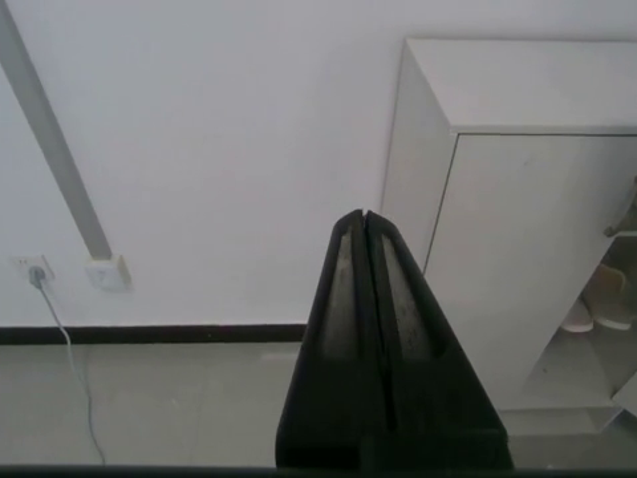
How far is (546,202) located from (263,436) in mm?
770

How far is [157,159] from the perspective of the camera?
2.496ft

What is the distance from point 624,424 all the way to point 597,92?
35.06 inches

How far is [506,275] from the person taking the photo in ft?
1.870

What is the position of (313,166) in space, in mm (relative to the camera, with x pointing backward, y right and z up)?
(-775, -9, 129)

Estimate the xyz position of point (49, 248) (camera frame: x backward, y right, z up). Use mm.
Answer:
(-897, -553, -21)

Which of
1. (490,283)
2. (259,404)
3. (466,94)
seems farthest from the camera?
(259,404)

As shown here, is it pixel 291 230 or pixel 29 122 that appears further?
pixel 291 230

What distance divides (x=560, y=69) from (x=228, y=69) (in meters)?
0.457

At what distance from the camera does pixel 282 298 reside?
1018mm

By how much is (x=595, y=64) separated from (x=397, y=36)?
0.266 m

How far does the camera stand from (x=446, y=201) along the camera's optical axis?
18.48 inches

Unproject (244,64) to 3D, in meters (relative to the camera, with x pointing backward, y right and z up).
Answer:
(-0.655, -0.111, 0.263)

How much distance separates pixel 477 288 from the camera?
1.914 ft

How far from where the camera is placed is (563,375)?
0.929m

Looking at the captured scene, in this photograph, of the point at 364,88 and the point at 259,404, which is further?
the point at 259,404

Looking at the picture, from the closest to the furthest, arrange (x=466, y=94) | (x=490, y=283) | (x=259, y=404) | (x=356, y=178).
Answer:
(x=466, y=94) < (x=490, y=283) < (x=356, y=178) < (x=259, y=404)

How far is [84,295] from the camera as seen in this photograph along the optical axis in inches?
39.17

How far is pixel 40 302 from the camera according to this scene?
3.304ft

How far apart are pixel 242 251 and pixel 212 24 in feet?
1.456

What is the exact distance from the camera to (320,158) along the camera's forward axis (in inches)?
30.13

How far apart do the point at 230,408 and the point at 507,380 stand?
1.997ft

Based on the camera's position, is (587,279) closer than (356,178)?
Yes
